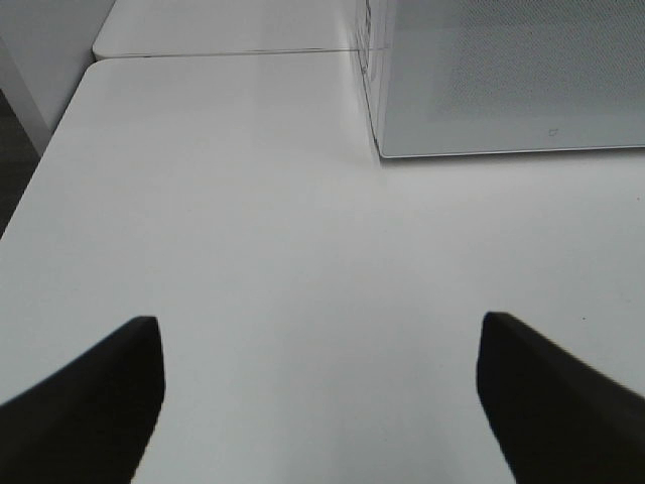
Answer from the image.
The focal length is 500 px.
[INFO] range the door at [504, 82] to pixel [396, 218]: 16cm
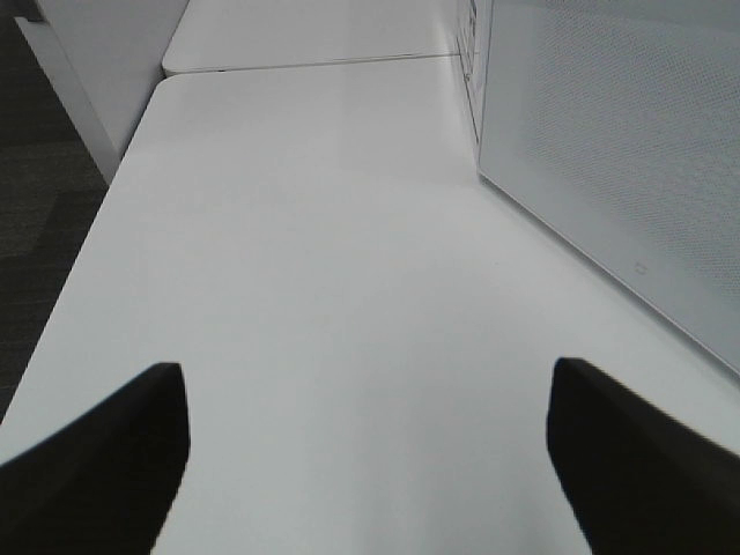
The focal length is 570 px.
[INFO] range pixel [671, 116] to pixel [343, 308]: 26cm
